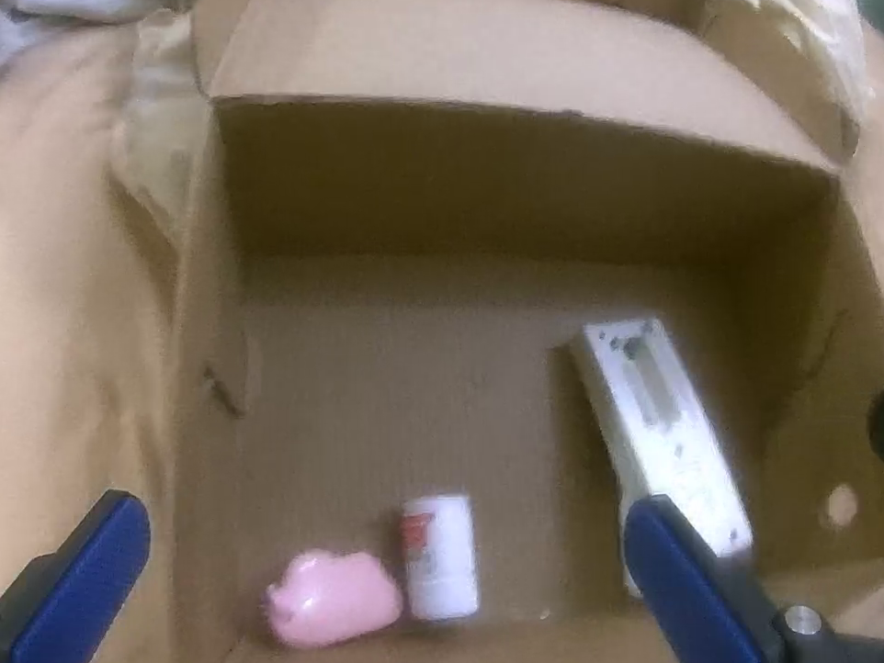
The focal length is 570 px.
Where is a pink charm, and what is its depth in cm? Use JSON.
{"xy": [329, 598], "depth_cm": 19.1}
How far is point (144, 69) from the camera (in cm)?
28.8
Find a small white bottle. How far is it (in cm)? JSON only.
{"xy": [436, 523], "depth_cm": 20.6}
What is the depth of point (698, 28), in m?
0.30
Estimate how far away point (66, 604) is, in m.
0.07
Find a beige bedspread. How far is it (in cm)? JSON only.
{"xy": [49, 279], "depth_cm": 26.2}
